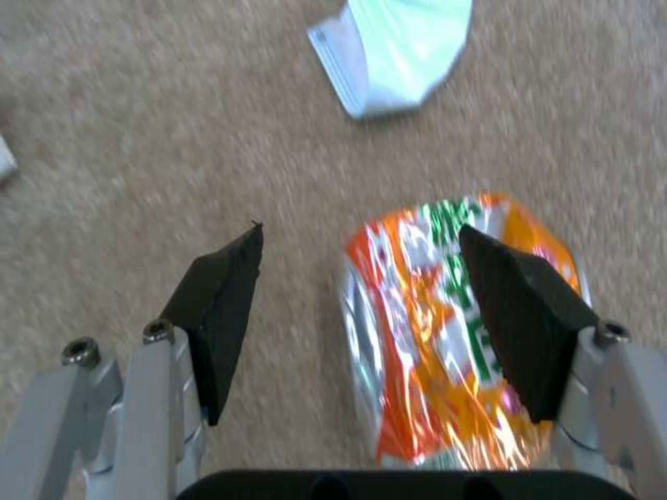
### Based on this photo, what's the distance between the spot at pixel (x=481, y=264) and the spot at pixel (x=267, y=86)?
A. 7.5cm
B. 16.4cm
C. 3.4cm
B

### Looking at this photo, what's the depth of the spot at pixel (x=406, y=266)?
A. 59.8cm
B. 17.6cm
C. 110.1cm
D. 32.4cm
B

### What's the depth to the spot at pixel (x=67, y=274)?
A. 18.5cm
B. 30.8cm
A

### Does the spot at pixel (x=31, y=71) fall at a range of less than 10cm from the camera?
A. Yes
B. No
B

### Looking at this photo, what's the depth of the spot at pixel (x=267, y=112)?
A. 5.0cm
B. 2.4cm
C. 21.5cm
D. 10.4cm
C

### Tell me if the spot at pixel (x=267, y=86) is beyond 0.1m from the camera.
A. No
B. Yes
B

